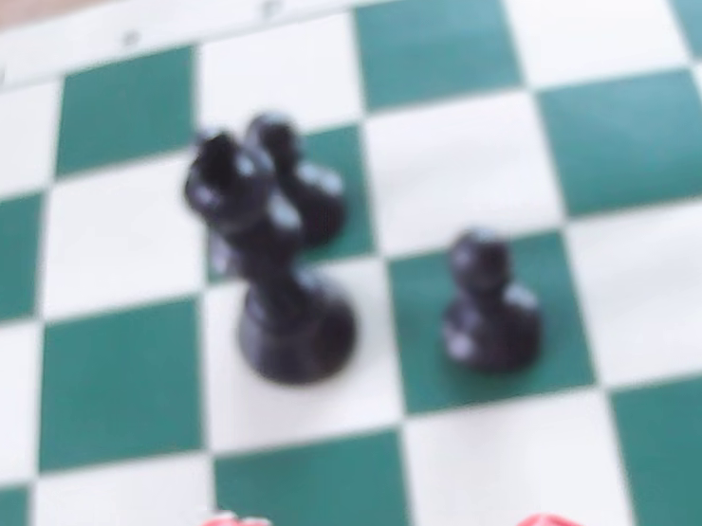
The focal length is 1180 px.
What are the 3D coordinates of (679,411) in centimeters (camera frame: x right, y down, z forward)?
(6.0, 2.7, 20.6)

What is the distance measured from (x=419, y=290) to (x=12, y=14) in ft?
0.501

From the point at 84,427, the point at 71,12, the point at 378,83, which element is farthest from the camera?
the point at 71,12

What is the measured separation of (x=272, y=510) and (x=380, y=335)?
0.040 metres

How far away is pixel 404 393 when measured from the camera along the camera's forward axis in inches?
8.64

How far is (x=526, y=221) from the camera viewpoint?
0.236 meters

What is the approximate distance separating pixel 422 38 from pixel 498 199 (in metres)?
0.051

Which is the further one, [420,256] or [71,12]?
[71,12]

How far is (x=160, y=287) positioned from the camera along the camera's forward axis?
0.244m

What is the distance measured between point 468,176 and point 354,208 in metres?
0.025

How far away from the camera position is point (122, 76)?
0.925ft

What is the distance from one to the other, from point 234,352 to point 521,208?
6.5 cm

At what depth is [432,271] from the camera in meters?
0.233

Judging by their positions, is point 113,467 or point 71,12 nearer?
point 113,467

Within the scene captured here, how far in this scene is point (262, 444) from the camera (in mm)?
219

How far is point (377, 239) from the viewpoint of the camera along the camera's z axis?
240 millimetres

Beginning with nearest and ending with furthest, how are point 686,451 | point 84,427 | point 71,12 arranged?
point 686,451, point 84,427, point 71,12

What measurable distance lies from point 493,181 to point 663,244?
38 millimetres

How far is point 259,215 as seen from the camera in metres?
0.191

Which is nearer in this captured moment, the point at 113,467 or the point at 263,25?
the point at 113,467

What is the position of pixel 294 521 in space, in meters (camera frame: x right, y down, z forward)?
(-0.010, 0.047, 0.208)

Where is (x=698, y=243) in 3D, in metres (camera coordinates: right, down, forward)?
(0.069, -0.004, 0.225)

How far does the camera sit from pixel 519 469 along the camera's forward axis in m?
0.206
